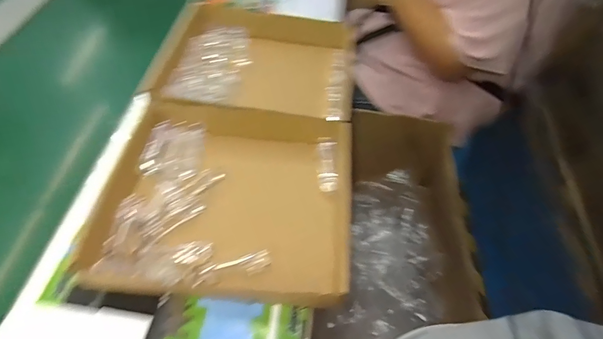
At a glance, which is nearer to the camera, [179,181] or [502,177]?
[179,181]

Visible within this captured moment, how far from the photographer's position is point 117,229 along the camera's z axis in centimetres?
46.7

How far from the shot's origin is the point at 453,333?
237 millimetres

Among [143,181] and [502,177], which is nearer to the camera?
[143,181]

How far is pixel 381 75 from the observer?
2.769 feet

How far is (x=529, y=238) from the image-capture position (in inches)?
53.14

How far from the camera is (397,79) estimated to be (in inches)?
32.66

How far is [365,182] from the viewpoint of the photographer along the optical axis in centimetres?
94.8

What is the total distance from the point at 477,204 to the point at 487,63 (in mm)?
769

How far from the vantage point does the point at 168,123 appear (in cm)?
59.2

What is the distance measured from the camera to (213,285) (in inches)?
17.78

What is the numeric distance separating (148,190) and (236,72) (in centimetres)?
25.7

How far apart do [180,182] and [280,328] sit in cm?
23.9

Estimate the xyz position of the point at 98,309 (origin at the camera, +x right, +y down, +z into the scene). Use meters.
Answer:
(-0.232, 0.161, 0.428)

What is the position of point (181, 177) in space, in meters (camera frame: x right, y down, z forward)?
(-0.170, 0.011, 0.529)

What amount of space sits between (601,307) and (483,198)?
509mm

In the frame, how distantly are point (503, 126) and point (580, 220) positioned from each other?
429mm

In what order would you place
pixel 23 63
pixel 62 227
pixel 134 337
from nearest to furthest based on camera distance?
pixel 134 337 < pixel 62 227 < pixel 23 63

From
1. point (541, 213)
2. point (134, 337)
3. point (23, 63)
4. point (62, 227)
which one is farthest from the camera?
point (541, 213)

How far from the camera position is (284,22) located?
74.7cm

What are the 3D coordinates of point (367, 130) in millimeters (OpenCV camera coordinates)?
(158, -93, 896)

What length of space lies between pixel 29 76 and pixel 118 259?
54.4cm

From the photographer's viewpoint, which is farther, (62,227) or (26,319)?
(62,227)
